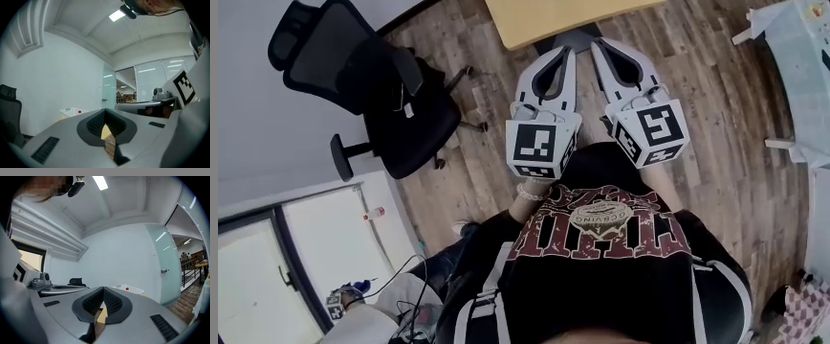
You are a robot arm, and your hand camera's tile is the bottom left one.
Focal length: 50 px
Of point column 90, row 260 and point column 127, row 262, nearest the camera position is point column 127, row 262.
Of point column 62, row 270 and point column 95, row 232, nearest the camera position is point column 62, row 270.
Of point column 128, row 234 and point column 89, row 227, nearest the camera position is point column 128, row 234.
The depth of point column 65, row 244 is 1.20 m.
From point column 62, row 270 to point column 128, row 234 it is 2.11 m.
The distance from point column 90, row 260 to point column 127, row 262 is 1.03 m.
